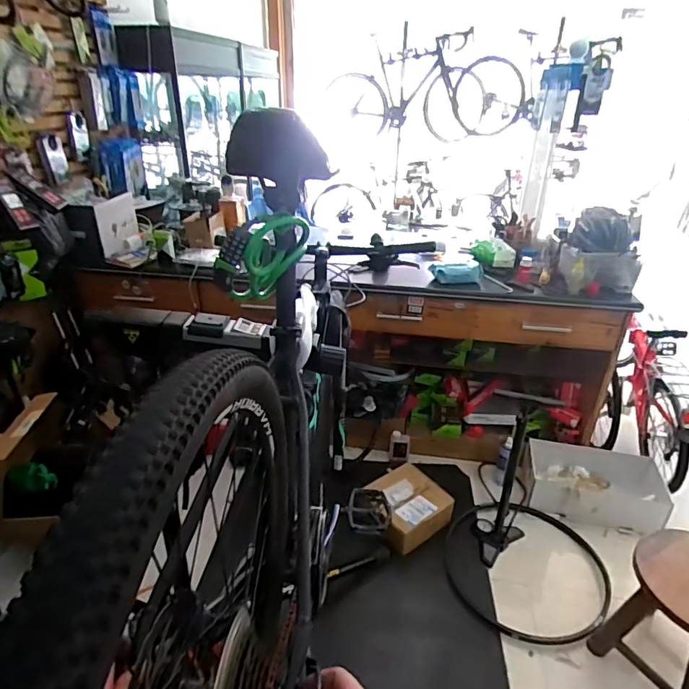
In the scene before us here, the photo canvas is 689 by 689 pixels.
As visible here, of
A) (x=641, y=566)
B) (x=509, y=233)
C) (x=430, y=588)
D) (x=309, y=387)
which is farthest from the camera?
(x=509, y=233)

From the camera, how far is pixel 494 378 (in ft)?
8.147

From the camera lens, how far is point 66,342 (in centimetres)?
243.1

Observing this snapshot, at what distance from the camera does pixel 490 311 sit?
2069mm

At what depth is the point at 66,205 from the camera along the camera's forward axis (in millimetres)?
2314

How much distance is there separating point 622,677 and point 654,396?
1226 millimetres

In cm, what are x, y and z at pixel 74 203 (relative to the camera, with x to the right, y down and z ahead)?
(-132.2, -69.0, 235.2)

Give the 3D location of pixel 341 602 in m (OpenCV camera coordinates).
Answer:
(-0.008, 0.845, 1.574)

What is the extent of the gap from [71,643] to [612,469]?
2.472 meters

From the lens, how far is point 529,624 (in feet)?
5.397

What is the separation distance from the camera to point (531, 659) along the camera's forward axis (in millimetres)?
1525

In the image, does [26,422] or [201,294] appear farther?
[201,294]

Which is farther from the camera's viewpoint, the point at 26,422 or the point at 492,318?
the point at 492,318

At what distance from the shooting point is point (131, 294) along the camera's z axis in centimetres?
235.9

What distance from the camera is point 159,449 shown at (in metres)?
0.277

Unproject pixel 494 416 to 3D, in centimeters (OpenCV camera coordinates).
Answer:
(73.8, 35.4, 236.9)

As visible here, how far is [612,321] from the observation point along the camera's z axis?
1948 mm

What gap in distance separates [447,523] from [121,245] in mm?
2092

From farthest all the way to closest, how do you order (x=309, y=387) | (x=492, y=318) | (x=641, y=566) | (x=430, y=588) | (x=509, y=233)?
1. (x=509, y=233)
2. (x=492, y=318)
3. (x=430, y=588)
4. (x=641, y=566)
5. (x=309, y=387)

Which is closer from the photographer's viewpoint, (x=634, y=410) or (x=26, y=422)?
(x=26, y=422)

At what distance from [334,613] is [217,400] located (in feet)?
4.752

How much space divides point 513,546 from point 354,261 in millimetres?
1312

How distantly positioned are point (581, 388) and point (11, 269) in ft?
8.555
